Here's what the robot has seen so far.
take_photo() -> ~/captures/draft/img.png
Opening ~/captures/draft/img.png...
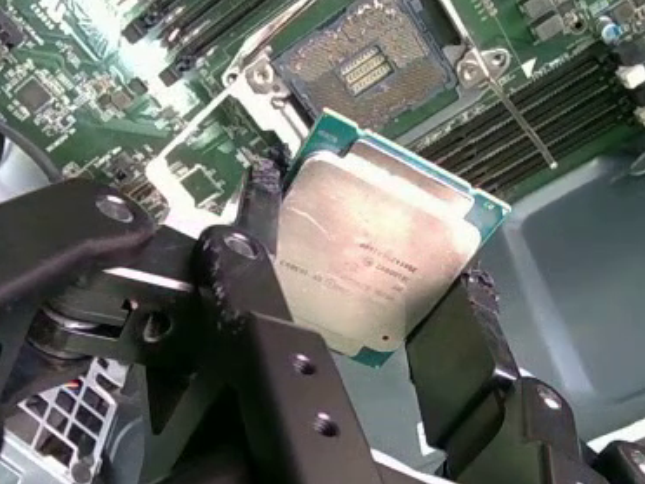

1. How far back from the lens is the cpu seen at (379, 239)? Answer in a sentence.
The photo places the cpu seen at (379, 239) at a depth of 14.6 cm.
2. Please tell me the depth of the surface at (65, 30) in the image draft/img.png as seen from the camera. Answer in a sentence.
The scene depth at the surface at (65, 30) in the image draft/img.png is 28.2 cm.
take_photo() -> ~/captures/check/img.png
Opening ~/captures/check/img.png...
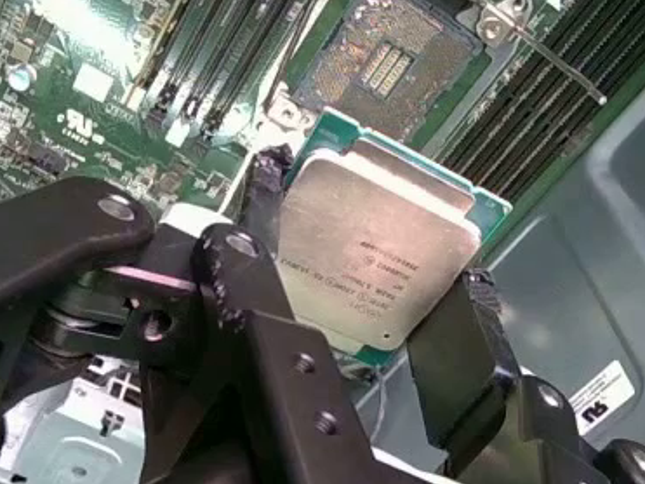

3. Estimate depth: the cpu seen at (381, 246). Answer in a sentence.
The range from the camera to the cpu seen at (381, 246) is 14.7 cm.
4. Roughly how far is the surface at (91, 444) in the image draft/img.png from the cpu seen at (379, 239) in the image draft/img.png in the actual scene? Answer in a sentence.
Going straight from the surface at (91, 444) in the image draft/img.png to the cpu seen at (379, 239) in the image draft/img.png covers 24.9 cm.
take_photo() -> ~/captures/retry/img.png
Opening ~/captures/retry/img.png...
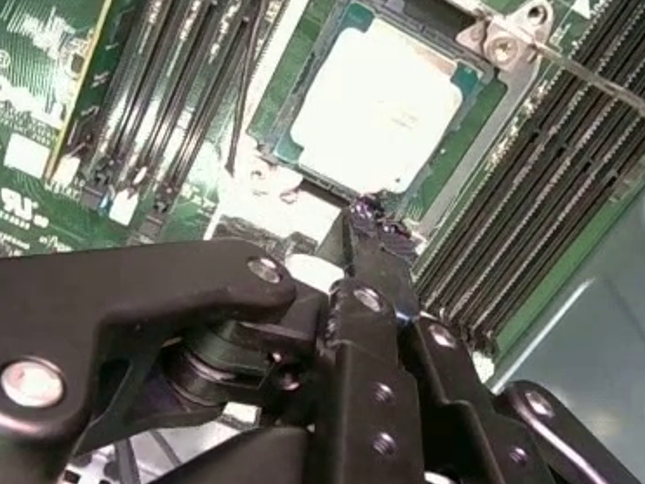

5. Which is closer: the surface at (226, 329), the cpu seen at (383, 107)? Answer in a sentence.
Between the surface at (226, 329) and the cpu seen at (383, 107), the lens is nearest to the surface at (226, 329).
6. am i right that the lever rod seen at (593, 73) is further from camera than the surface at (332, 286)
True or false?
true
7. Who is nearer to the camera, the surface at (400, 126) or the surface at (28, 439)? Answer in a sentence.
When the surface at (400, 126) and the surface at (28, 439) are compared by distance to the camera, the closer is the surface at (28, 439).
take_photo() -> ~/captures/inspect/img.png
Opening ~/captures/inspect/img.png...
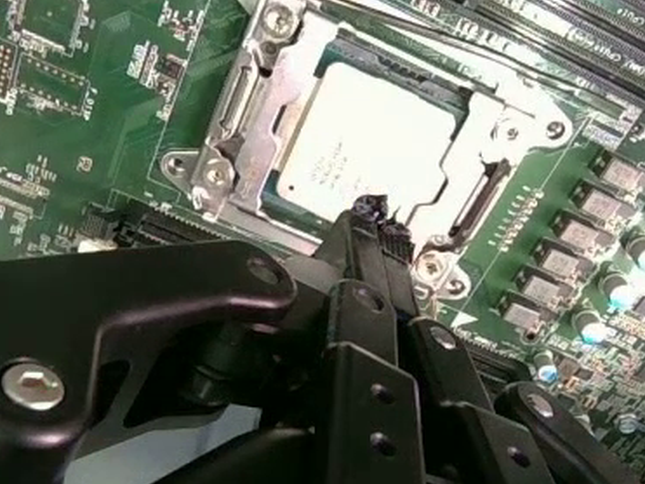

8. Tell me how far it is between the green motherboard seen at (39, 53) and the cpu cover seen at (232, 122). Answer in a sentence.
distance from the green motherboard seen at (39, 53) to the cpu cover seen at (232, 122) is roughly 5.7 cm
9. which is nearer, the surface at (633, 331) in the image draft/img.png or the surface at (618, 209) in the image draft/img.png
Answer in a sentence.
From the camera's viewpoint, the closer of the surface at (633, 331) in the image draft/img.png and the surface at (618, 209) in the image draft/img.png is the surface at (633, 331) in the image draft/img.png.
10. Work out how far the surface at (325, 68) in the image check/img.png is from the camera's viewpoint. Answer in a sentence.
The surface at (325, 68) in the image check/img.png lies at roughly 27.3 cm from the camera.
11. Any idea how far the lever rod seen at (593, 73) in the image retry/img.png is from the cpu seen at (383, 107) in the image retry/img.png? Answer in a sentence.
In the real scene, the lever rod seen at (593, 73) in the image retry/img.png and the cpu seen at (383, 107) in the image retry/img.png are separated by 6.3 cm, point to point.
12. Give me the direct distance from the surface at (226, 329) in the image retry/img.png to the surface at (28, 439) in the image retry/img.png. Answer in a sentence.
The distance from the surface at (226, 329) in the image retry/img.png to the surface at (28, 439) in the image retry/img.png is 4.5 cm.
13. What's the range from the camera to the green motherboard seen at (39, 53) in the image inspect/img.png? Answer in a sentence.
In camera coordinates, the green motherboard seen at (39, 53) in the image inspect/img.png has a depth of 19.4 cm.
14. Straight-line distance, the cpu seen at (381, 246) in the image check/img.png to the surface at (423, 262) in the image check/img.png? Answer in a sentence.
The real-world distance between the cpu seen at (381, 246) in the image check/img.png and the surface at (423, 262) in the image check/img.png is approximately 1.0 cm.
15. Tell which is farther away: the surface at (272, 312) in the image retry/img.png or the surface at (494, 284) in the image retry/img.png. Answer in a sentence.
Comparing how far the surface at (272, 312) in the image retry/img.png and the surface at (494, 284) in the image retry/img.png are from the camera, the farther is the surface at (494, 284) in the image retry/img.png.
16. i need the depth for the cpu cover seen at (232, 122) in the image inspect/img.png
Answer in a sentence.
The distance between the lens and the cpu cover seen at (232, 122) in the image inspect/img.png is 19.3 cm.
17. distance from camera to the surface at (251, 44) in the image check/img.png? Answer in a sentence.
The photo places the surface at (251, 44) in the image check/img.png at a depth of 26.9 cm.
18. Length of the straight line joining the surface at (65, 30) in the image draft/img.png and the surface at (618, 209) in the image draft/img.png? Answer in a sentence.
The surface at (618, 209) in the image draft/img.png lies at a distance from the surface at (65, 30) in the image draft/img.png of about 23.7 cm.
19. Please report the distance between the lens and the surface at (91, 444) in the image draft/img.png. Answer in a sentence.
From where the picture was taken, the surface at (91, 444) in the image draft/img.png is about 33.4 cm away.
